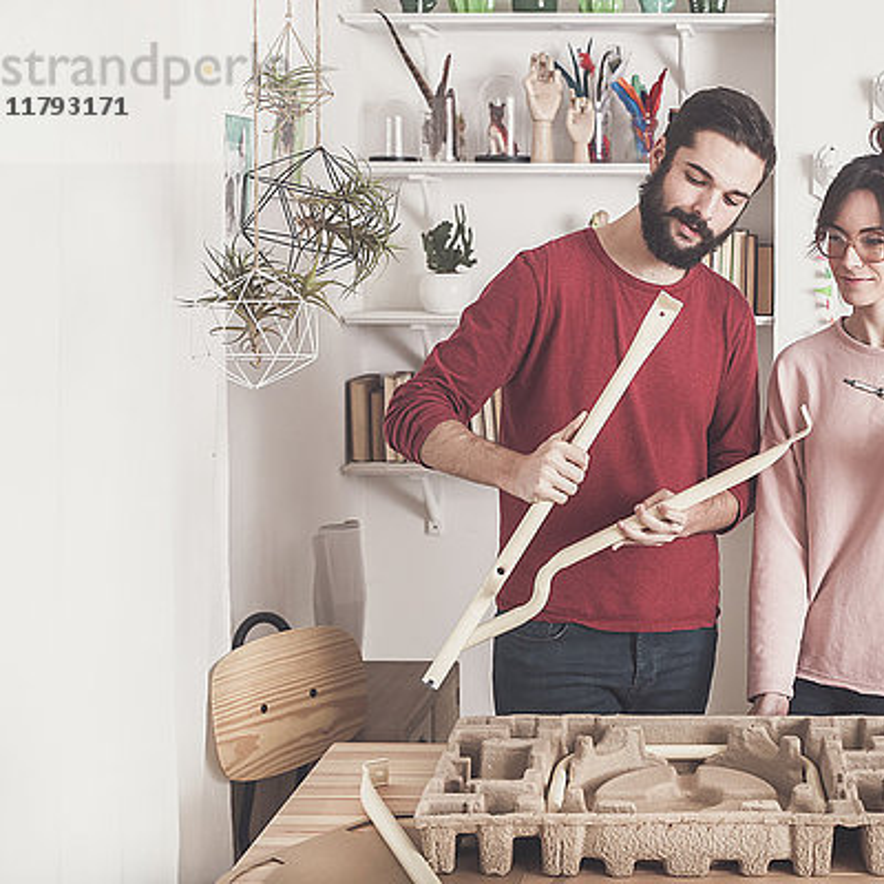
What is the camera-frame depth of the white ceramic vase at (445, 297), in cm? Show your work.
Edge pixels: (419, 294), (470, 294)
Actual size parallel to the image plane ≈ 14.9 cm
Apparent size = 470 - 419 = 51 px
Focal length ≈ 1350 px
Distance = focal length × actual size / apparent size = 1350 × 14.9 / 51 = 394.4 cm
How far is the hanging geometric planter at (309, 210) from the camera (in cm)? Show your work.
Edge pixels: (239, 221), (400, 221)
Actual size parallel to the image plane ≈ 31.4 cm
Apparent size = 400 - 239 = 161 px
Distance = focal length × actual size / apparent size = 1350 × 31.4 / 161 = 263.3 cm
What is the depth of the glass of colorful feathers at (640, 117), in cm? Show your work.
Edge pixels: (657, 77), (645, 159)
Actual size parallel to the image plane ≈ 24.0 cm
Apparent size = √((657 - 645)² + (159 - 77)²) = 83 px
Distance = focal length × actual size / apparent size = 1350 × 24.0 / 83 = 390.4 cm
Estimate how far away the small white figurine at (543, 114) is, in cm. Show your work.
Edge pixels: (543, 52), (543, 163)
Actual size parallel to the image plane ≈ 31.9 cm
Apparent size = 163 - 52 = 111 px
Distance = focal length × actual size / apparent size = 1350 × 31.9 / 111 = 388.0 cm
